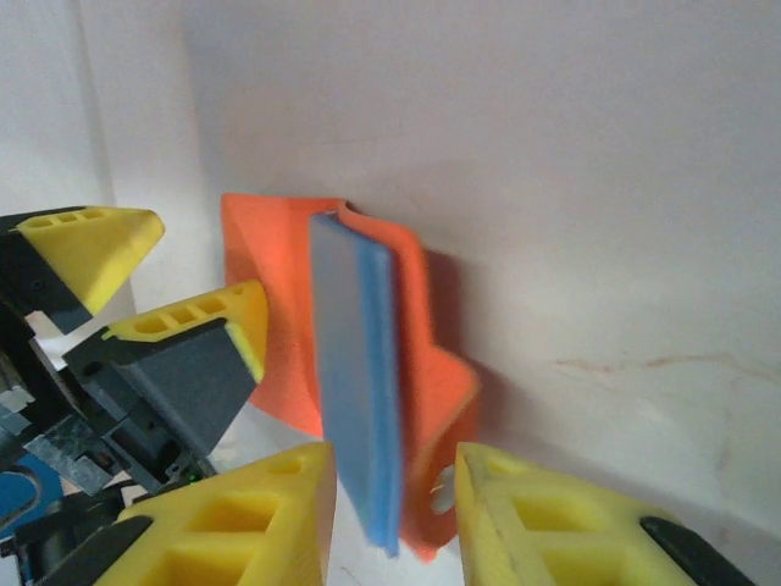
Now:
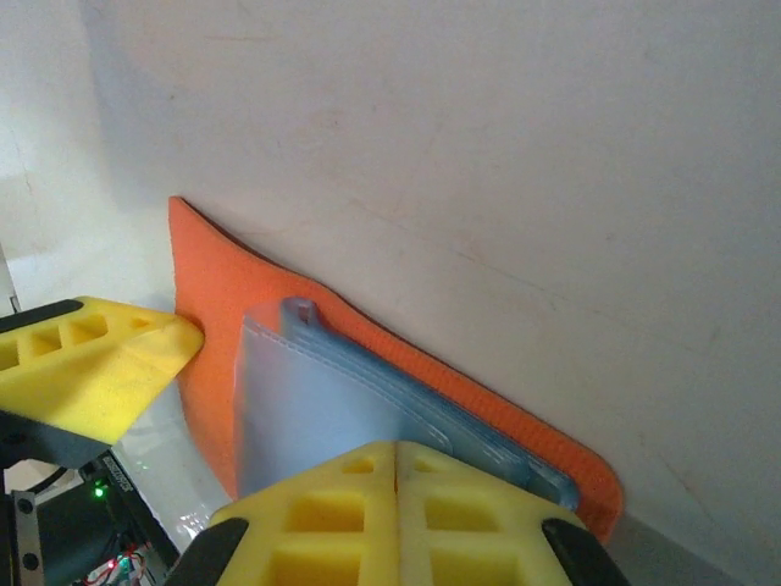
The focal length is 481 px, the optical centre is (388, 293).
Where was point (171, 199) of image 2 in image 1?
[231, 191]
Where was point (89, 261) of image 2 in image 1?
[191, 278]
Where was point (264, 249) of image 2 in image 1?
[272, 194]
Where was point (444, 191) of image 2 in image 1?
[326, 114]
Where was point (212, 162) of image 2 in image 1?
[248, 158]
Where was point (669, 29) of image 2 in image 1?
[364, 18]
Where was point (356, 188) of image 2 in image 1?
[301, 133]
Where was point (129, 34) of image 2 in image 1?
[211, 108]
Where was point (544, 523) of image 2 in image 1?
on the gripper
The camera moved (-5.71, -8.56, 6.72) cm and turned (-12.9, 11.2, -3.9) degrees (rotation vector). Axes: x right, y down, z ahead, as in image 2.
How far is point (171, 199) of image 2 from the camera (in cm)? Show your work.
Match in image 1: (231, 191)
Lens distortion: small
Corrected for the turn = (231, 191) rotated by (12.9, -11.2, 3.9) degrees = (112, 37)
Parallax in y = 37 − 199 = -162 px
Pixels from centre = 37 − 293 = -256 px
Depth = (focal length × move down − pixels from centre × move ahead) ÷ parallax = (481 × (-8.56) − (-256) × 6.72) ÷ (-162) = (-4117.36 − (-1720.32)) ÷ (-162) = -2397.04 ÷ (-162) = 14.8 cm
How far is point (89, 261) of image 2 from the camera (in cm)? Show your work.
Match in image 1: (191, 278)
Lens distortion: small
Corrected for the turn = (191, 278) rotated by (12.9, -11.2, 3.9) degrees = (65, 139)
Parallax in y = 139 − 261 = -122 px
Pixels from centre = 139 − 293 = -154 px
Depth = (focal length × move down − pixels from centre × move ahead) ÷ parallax = (481 × (-8.56) − (-154) × 6.72) ÷ (-122) = (-4117.36 − (-1034.88)) ÷ (-122) = -3082.48 ÷ (-122) = 25.3 cm
